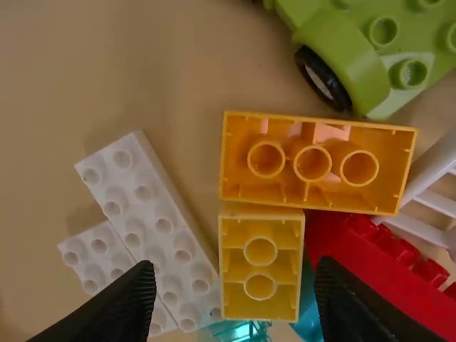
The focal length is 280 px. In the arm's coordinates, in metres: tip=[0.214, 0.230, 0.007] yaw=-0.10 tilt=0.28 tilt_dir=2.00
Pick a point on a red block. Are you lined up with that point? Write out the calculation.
Red block: at (363, 256)
Spot straight below the gripper: (240, 253)
Gap right in the picture ~ 0.046 m
Gap up in the picture ~ 0.002 m
Picture right, in the arm's axes = (cos(yaw), sin(yaw)) = (cos(-0.10), sin(-0.10)) = (0.995, -0.100)
Picture up, in the arm's axes = (-sin(yaw), cos(yaw)) = (0.100, 0.995)
Move = gap right * picture right + gap up * picture up = 0.046 * (0.995, -0.100) + 0.002 * (0.100, 0.995) = (0.046, -0.003) m
Target = tip + move = (0.214, 0.230) + (0.046, -0.003) = (0.260, 0.227) m
Length of the move = sqrt(0.046**2 + (-0.003)**2) = 0.046 m
Lined up (within 0.02 m)? 0.046 >= 0.02, so no
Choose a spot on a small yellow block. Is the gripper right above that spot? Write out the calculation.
Small yellow block: at (259, 265)
Spot straight below the gripper: (240, 253)
Gap right in the picture ~ 0.008 m
Gap up in the picture ~ -0.005 m
Picture right, in the arm's axes = (cos(yaw), sin(yaw)) = (cos(-0.10), sin(-0.10)) = (0.995, -0.100)
Picture up, in the arm's axes = (-sin(yaw), cos(yaw)) = (0.100, 0.995)
Move = gap right * picture right + gap up * picture up = 0.008 * (0.995, -0.100) + (-0.005) * (0.100, 0.995) = (0.007, -0.006) m
Target = tip + move = (0.214, 0.230) + (0.007, -0.006) = (0.221, 0.224) m
Length of the move = sqrt(0.007**2 + (-0.006)**2) = 0.009 m
Lined up (within 0.02 m)? 0.009 < 0.02, so yes
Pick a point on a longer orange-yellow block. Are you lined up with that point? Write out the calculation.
Longer orange-yellow block: at (313, 162)
Spot straight below the gripper: (240, 253)
Gap right in the picture ~ 0.027 m
Gap up in the picture ~ 0.036 m
Picture right, in the arm's axes = (cos(yaw), sin(yaw)) = (cos(-0.10), sin(-0.10)) = (0.995, -0.100)
Picture up, in the arm's axes = (-sin(yaw), cos(yaw)) = (0.100, 0.995)
Move = gap right * picture right + gap up * picture up = 0.027 * (0.995, -0.100) + 0.036 * (0.100, 0.995) = (0.030, 0.033) m
Target = tip + move = (0.214, 0.230) + (0.030, 0.033) = (0.244, 0.263) m
Length of the move = sqrt(0.030**2 + 0.033**2) = 0.045 m
Lined up (within 0.02 m)? 0.045 >= 0.02, so no
